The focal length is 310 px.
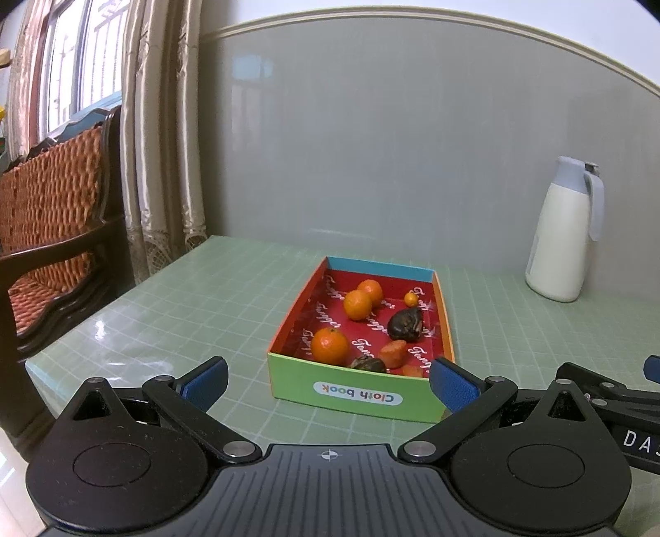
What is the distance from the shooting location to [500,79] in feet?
1.435

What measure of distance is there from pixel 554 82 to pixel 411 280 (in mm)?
529

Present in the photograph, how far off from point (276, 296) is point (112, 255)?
21.30 inches

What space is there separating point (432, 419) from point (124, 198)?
75.2cm

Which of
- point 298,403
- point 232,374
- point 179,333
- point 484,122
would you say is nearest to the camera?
point 298,403

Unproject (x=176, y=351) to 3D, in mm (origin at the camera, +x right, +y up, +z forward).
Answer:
(-181, -77, 327)

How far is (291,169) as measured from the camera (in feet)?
2.116

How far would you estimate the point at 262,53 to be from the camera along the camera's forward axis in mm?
544

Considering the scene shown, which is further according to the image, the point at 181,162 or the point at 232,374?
the point at 181,162

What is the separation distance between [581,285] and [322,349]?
51.7cm

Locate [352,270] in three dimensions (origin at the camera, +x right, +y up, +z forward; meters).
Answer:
(0.034, 0.023, 0.458)

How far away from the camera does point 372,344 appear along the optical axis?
362mm

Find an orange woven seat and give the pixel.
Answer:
[45, 231]

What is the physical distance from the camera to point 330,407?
269 millimetres

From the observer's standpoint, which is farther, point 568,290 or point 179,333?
point 568,290

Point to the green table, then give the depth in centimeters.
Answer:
(186,306), 41.8 centimeters

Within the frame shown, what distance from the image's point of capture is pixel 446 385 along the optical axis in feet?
0.372

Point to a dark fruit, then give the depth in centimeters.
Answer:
(405,324), 36.3 centimeters

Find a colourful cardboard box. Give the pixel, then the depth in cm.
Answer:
(359, 397), 25.4 cm

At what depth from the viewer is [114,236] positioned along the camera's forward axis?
2.143 ft

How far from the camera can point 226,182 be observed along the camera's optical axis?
700mm

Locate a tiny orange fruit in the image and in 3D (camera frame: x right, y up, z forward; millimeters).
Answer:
[411, 298], at (117, -17, 438)
